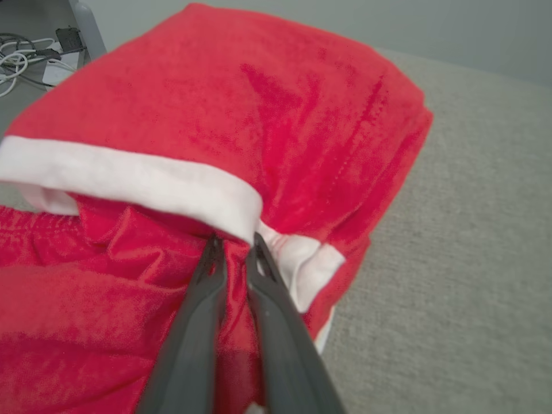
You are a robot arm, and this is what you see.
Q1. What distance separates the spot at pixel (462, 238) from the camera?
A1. about 12.5 cm

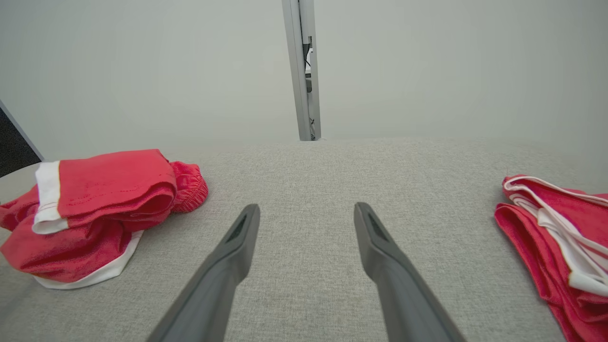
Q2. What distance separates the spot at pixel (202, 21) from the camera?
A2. about 54.3 cm

